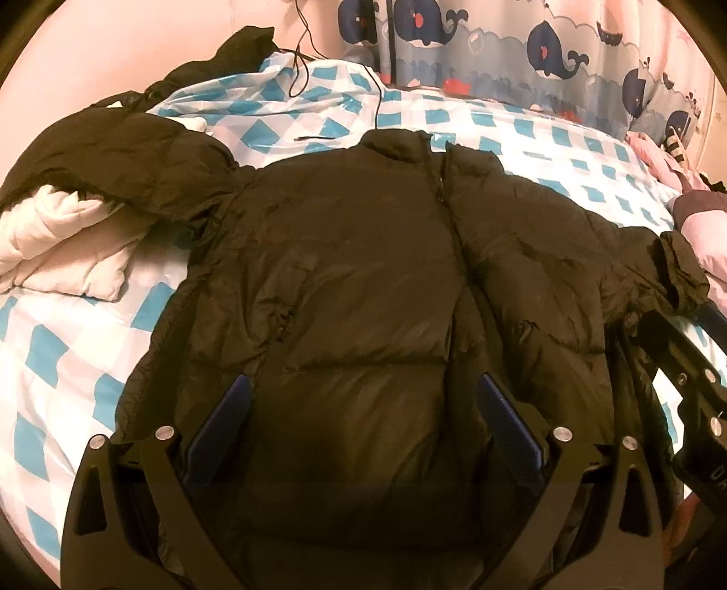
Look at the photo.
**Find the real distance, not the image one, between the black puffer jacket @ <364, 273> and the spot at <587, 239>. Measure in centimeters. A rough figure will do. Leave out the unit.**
32

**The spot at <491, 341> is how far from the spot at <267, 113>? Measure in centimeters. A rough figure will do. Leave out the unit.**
49

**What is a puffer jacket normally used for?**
Keeping warm in cold weather

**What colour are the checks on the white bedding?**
The checks on the bedding are blue.

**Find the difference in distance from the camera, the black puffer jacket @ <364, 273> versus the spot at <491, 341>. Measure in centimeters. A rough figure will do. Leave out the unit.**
5

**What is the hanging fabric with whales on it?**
It looks like a curtain.

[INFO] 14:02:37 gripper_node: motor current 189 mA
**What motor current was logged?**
The logged motor current was 189 mA.

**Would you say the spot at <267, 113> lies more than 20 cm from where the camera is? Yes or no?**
yes

